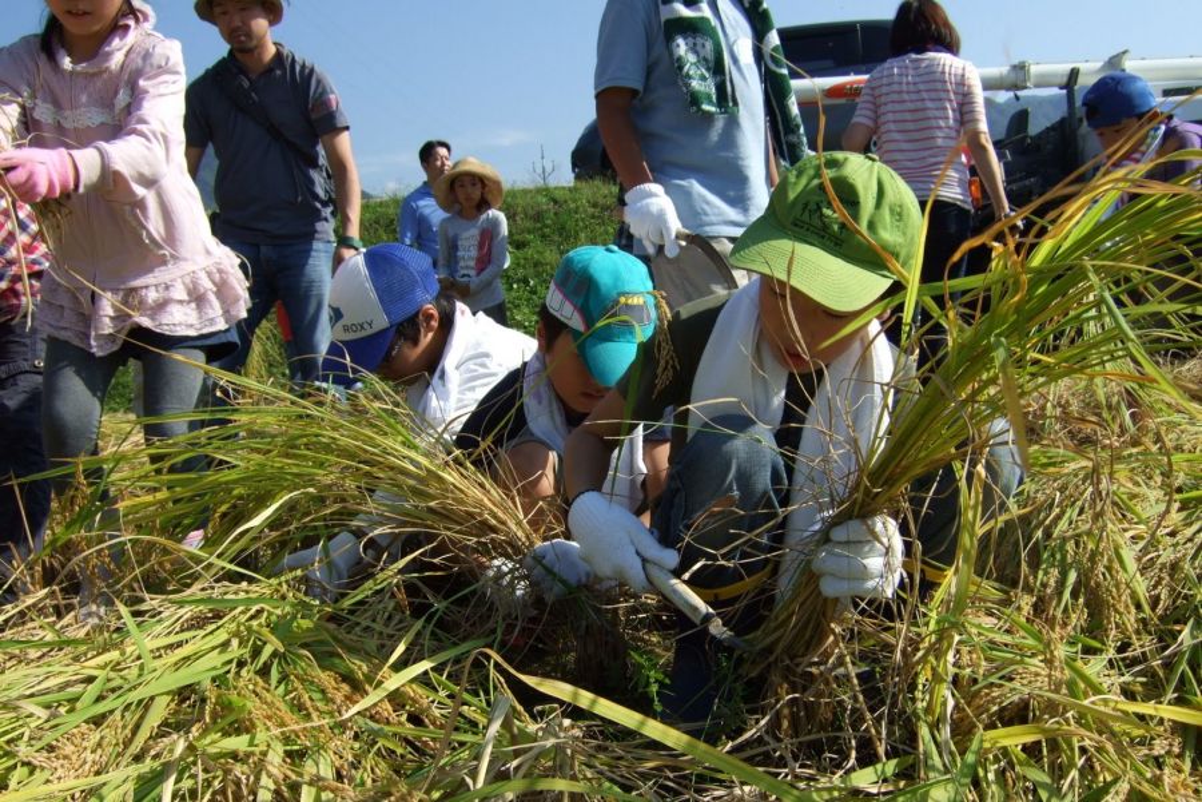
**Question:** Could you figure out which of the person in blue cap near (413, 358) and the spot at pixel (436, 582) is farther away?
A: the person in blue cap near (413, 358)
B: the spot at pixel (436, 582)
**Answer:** A

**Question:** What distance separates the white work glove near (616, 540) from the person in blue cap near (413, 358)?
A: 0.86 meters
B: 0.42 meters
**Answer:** A

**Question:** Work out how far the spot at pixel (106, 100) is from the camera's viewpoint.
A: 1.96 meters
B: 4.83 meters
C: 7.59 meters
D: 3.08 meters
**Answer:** D

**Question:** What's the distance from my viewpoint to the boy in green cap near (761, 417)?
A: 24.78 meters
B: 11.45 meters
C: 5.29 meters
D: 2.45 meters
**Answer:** D

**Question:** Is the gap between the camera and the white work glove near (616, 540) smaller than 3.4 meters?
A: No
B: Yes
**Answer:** B

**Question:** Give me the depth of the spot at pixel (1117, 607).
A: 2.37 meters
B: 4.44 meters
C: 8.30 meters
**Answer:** A

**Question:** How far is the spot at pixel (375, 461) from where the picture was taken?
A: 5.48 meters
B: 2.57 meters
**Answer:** B

